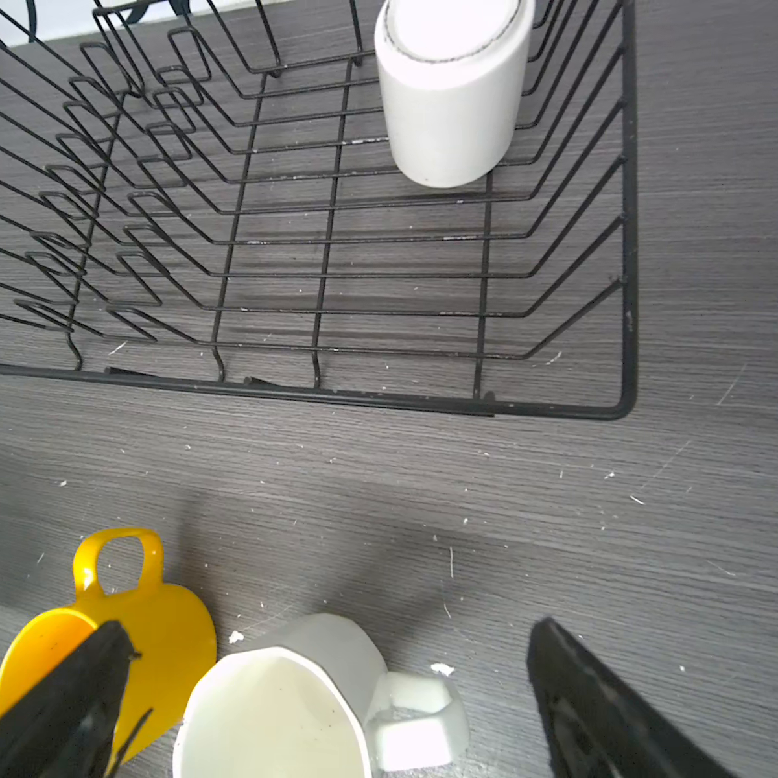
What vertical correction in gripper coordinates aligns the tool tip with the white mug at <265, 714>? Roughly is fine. 16 cm down
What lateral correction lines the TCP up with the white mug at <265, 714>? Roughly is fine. 3 cm left
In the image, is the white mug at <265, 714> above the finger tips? nope
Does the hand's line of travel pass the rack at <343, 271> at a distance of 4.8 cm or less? yep
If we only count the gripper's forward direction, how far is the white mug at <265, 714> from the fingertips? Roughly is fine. ~7 cm
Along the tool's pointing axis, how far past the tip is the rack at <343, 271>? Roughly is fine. ~27 cm
